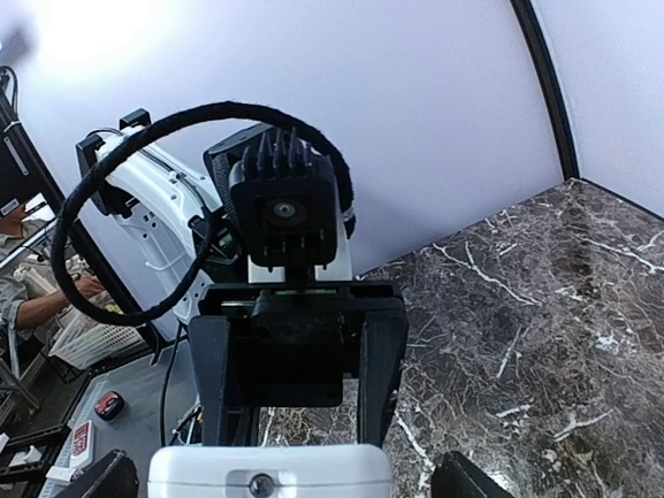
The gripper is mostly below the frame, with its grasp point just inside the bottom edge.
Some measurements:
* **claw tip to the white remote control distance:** 1 inch
